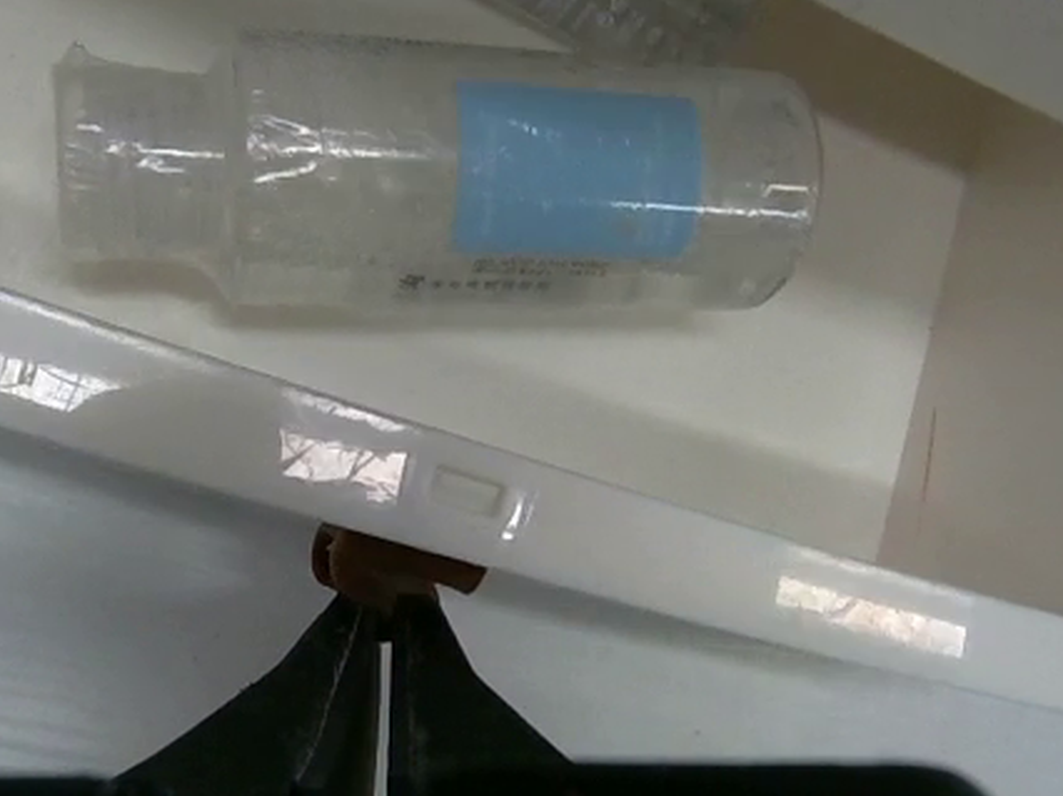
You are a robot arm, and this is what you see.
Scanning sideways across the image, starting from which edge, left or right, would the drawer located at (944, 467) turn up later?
left

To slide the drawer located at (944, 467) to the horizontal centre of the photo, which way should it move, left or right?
left

